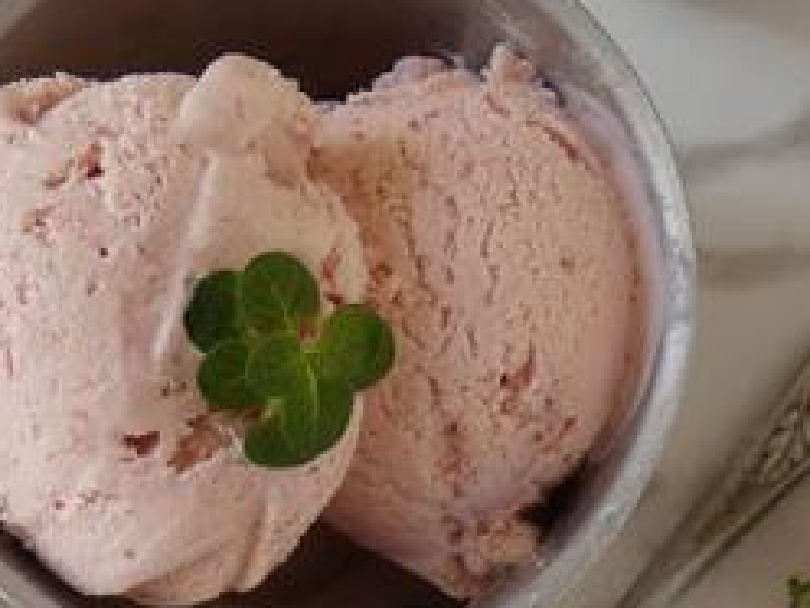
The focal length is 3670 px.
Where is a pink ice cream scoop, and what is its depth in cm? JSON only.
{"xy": [481, 312], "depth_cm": 42.4}
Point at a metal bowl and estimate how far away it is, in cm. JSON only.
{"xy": [334, 44], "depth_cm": 44.8}
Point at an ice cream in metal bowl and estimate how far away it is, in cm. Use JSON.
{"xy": [338, 181], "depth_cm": 42.7}
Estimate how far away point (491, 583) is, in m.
0.439
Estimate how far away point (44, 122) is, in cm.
41.6
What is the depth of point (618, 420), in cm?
43.5
